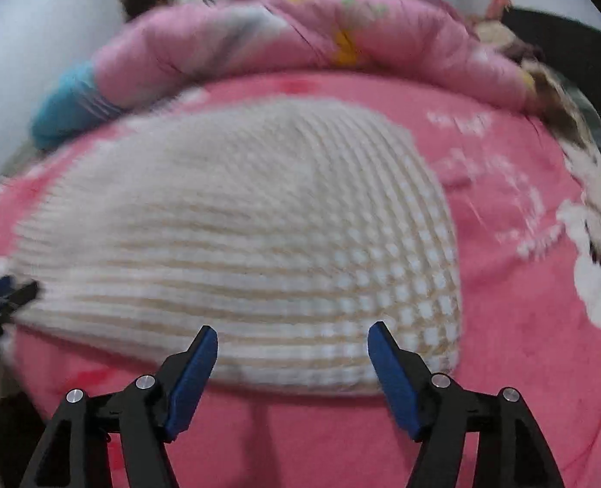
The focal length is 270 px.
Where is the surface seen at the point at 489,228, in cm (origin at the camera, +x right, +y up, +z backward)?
(16.7, 1.7, -19.2)

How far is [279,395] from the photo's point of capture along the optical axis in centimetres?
13.0

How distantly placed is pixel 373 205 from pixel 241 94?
0.431m

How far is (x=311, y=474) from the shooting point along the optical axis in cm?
9.9

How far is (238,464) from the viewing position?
104mm

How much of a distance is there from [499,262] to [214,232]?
0.714 feet

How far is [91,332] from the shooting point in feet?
0.420

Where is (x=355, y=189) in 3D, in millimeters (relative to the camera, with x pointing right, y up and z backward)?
(37, 37, -175)

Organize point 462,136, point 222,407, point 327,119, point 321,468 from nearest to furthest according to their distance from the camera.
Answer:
1. point 321,468
2. point 222,407
3. point 327,119
4. point 462,136

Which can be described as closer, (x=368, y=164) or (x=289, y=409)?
(x=289, y=409)

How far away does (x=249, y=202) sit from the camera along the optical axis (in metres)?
0.177

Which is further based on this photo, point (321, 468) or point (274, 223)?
point (274, 223)

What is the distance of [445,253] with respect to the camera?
13.9 centimetres

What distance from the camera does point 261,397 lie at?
129mm

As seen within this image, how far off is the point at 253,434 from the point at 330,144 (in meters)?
0.210

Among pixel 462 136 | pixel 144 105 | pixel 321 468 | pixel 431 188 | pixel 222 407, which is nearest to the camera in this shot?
pixel 321 468

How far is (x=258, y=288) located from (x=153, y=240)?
8.4 centimetres

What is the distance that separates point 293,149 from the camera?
0.208 m

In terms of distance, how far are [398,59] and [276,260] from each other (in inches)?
22.61

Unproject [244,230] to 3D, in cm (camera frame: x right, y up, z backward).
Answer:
(-3.5, 0.9, -16.5)

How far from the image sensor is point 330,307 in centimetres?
13.8

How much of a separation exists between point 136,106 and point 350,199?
0.725 m

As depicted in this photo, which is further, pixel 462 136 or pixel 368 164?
pixel 462 136
